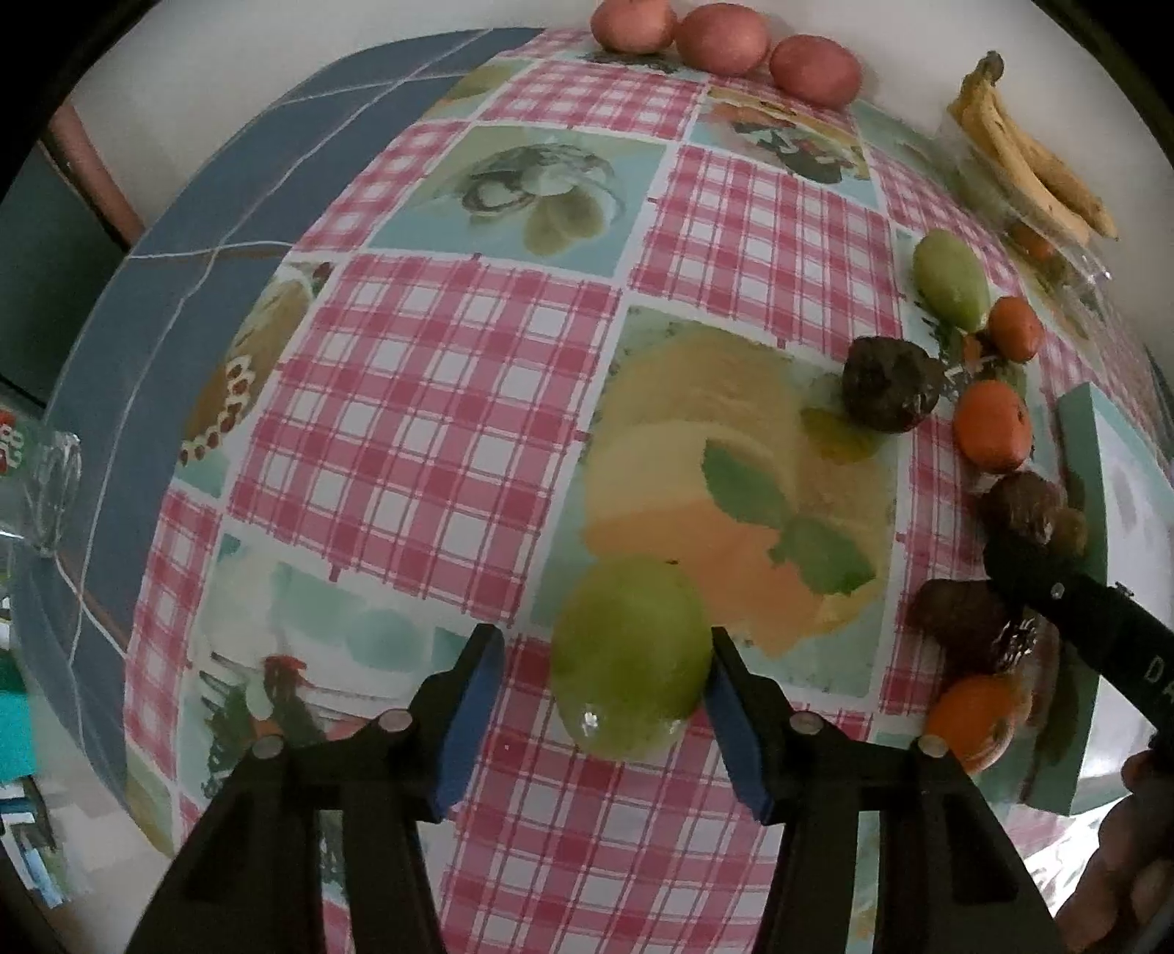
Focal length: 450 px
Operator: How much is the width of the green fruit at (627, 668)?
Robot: It measures about 3.7 cm.
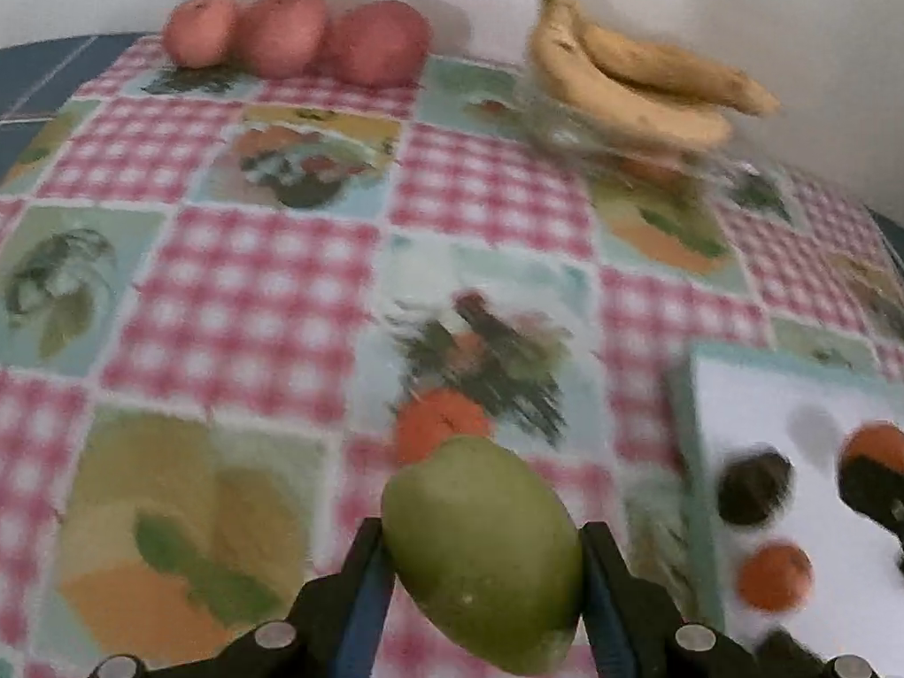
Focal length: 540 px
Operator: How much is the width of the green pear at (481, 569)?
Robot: It measures about 3.7 cm.
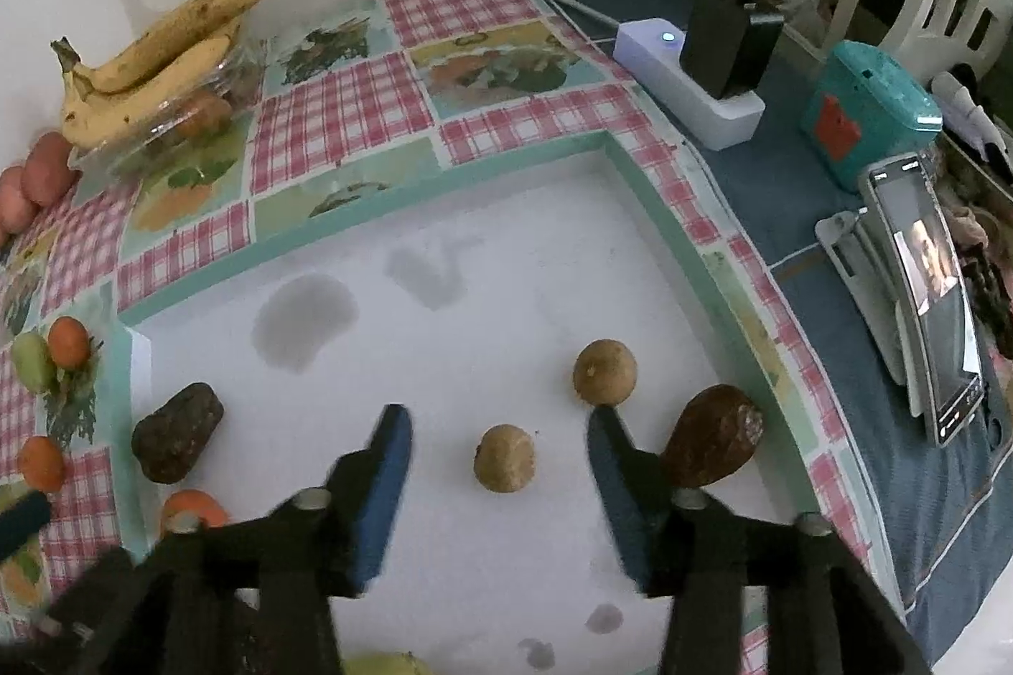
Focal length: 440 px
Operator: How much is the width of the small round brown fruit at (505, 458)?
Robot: It measures about 2.3 cm.
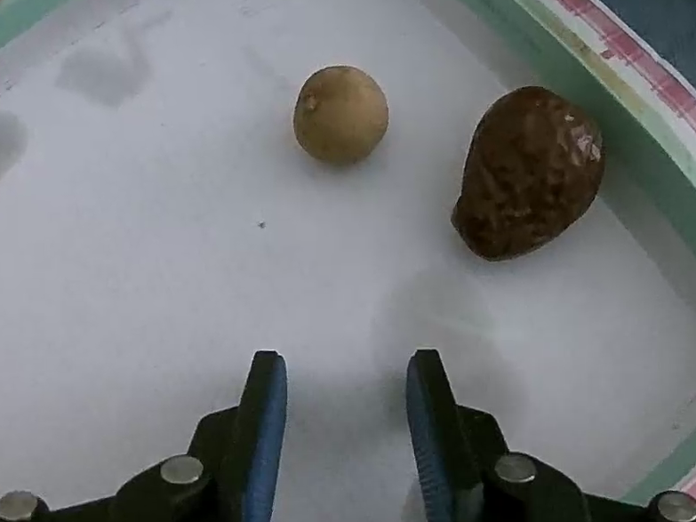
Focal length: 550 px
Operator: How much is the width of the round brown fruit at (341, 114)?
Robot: It measures about 2.5 cm.
